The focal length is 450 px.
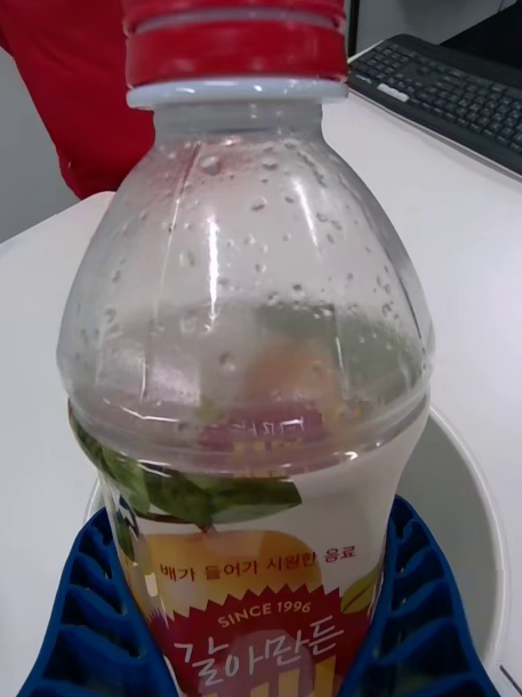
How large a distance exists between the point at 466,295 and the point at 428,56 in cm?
48.3

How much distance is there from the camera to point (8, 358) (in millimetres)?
552

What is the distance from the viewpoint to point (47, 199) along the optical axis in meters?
1.589

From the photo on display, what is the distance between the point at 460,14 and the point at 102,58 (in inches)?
83.43

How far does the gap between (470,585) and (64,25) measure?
74.7cm

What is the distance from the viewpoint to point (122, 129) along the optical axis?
0.695 metres

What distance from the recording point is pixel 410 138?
2.245ft

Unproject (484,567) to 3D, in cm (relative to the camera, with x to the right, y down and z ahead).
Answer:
(10.7, 10.4, 21.2)

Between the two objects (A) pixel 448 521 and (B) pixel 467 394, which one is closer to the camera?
(A) pixel 448 521

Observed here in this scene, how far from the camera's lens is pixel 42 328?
0.572 m

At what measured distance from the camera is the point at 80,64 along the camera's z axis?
62.1cm

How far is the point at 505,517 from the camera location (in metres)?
0.418

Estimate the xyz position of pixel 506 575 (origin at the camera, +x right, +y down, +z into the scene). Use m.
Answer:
(0.111, 0.102, 0.201)

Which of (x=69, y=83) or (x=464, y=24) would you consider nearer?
(x=69, y=83)

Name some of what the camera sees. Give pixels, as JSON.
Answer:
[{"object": "plastic bottle", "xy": [251, 362]}]

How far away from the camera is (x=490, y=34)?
2.024 m

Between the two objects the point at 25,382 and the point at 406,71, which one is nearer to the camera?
the point at 25,382

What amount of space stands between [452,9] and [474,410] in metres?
2.281
